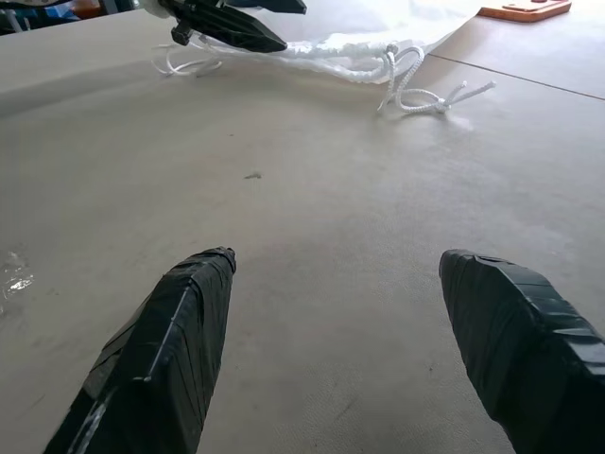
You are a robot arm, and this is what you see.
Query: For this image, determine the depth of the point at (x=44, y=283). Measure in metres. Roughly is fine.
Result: Maybe 0.16 m.
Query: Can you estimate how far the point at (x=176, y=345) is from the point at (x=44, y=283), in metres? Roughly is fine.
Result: Roughly 0.13 m.
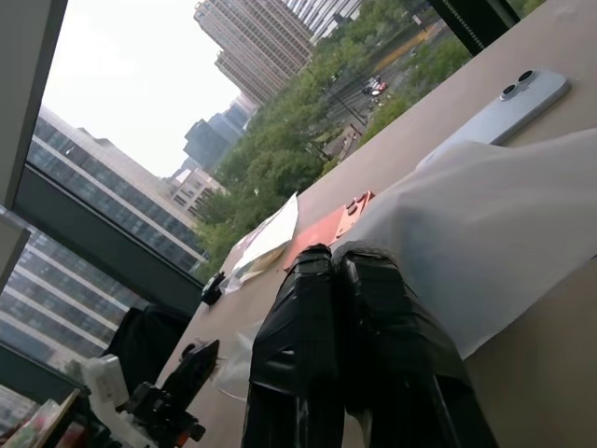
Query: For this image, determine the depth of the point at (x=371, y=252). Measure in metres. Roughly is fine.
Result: Maybe 0.08 m.
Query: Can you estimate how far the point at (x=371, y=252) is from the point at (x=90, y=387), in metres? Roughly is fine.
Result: Roughly 0.33 m.
